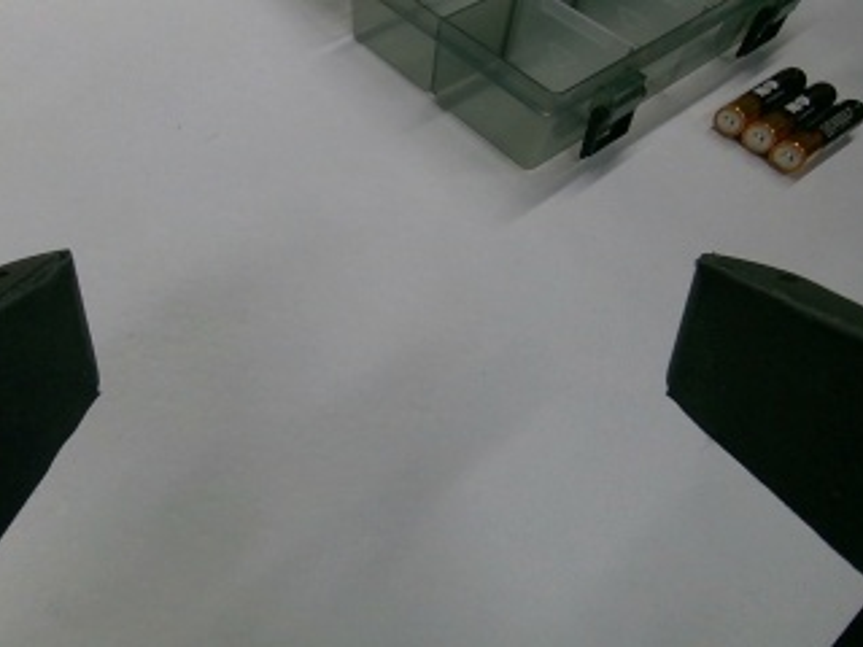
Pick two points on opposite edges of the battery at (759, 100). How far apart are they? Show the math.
Real size ~ 4.9 cm
Opposite edges: (717, 130), (801, 71)
Size in the image = sqrt((801 - 717)**2 + (130 - 71)**2) = 103 px
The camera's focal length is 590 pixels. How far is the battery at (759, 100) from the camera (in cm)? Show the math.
Distance = focal length * real size / size in the image = 590 * 4.9 / 103 = 28.1 cm
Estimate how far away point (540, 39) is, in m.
0.277
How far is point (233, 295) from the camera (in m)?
0.221
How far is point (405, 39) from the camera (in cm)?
27.1
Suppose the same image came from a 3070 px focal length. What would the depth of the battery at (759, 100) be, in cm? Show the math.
Distance = focal length * real size / size in the image = 3070 * 4.9 / 103 = 146.0 cm
